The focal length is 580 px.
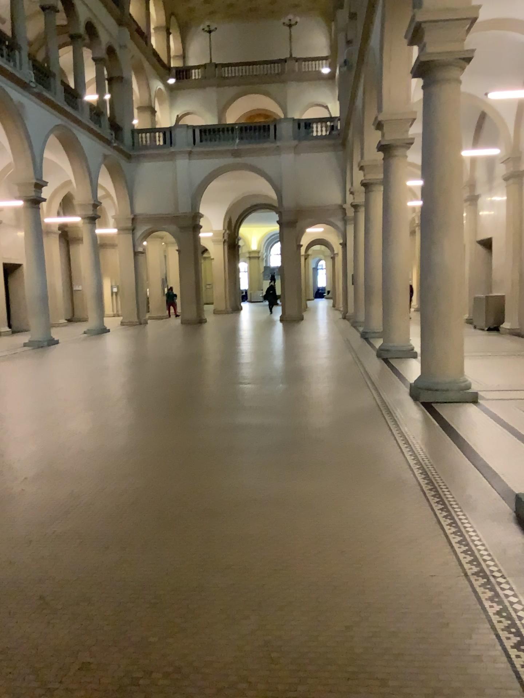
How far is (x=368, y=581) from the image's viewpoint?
298cm

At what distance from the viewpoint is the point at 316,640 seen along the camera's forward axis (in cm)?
250

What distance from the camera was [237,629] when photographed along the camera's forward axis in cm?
260

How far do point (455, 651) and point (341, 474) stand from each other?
218 cm

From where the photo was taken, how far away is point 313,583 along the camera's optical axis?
2980 millimetres

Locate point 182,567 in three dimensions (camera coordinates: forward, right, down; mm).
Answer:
(3191, -430, 1247)

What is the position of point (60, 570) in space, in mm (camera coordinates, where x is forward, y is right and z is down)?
(3197, -1110, 1264)

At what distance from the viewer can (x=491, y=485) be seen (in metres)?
4.15

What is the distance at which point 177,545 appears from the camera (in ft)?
11.3

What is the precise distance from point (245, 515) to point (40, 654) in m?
1.64

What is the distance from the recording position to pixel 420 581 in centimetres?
296

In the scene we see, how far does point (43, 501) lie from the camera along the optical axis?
4148 millimetres

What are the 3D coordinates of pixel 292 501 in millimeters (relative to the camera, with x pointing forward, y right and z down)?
(4078, 220, 1131)

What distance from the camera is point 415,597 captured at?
9.22ft
